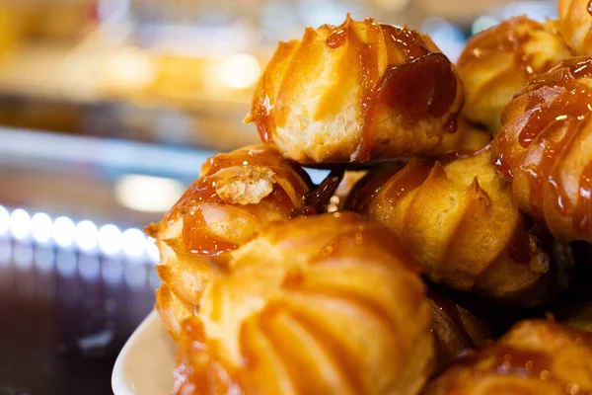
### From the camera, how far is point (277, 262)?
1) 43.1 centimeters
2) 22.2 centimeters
2

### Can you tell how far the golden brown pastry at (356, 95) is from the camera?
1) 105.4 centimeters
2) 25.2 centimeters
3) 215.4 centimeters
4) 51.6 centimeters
2

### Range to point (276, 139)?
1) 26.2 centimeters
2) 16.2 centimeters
1

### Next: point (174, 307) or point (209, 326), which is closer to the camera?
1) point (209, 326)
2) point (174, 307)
1

